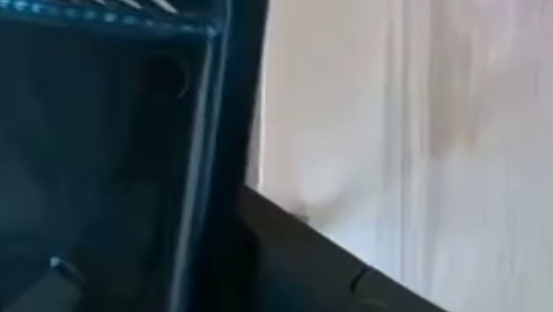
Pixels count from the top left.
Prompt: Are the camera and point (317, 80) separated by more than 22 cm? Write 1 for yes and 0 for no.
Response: 1

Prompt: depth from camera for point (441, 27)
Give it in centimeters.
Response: Depth: 27 cm.

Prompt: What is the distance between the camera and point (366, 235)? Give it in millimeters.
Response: It's roughly 288 mm from the lens.

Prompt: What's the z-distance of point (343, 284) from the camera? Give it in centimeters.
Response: Somewhere near 7 cm.

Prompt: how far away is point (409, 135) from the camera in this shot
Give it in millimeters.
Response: Around 278 mm.

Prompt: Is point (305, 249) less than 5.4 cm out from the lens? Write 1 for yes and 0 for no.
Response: 0

